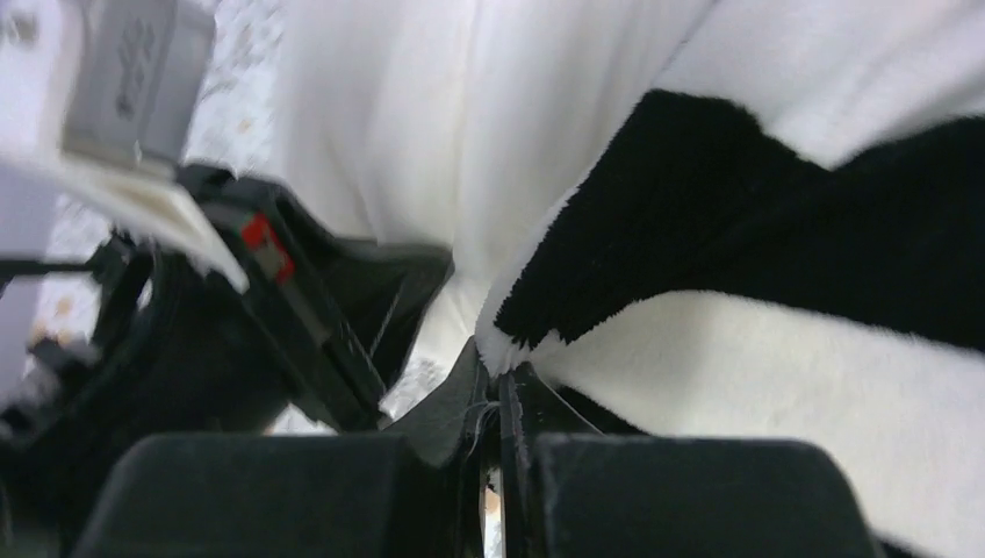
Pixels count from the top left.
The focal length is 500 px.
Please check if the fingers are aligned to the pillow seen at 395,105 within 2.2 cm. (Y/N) N.
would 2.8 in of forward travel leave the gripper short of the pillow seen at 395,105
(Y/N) Y.
